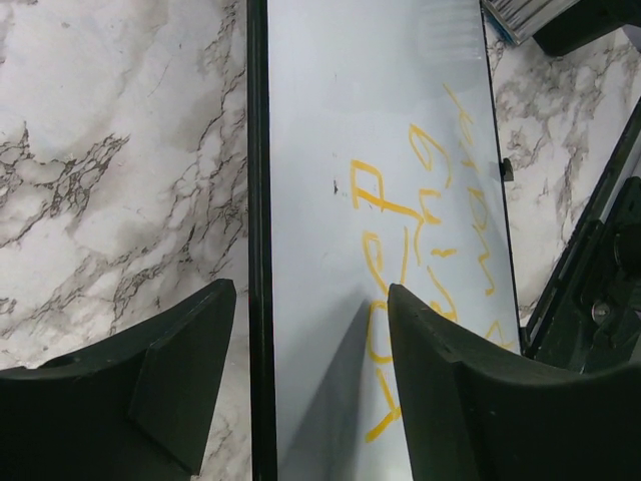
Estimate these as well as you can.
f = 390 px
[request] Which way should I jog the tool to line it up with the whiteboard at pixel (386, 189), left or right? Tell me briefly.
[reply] Pretty sure it's right.
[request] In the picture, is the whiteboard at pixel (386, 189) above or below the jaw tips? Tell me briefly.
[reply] In the picture, the whiteboard at pixel (386, 189) is above the jaw tips.
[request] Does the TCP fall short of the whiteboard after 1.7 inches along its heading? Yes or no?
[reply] Yes
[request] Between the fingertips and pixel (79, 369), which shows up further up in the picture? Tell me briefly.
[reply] The fingertips are further up in the picture.
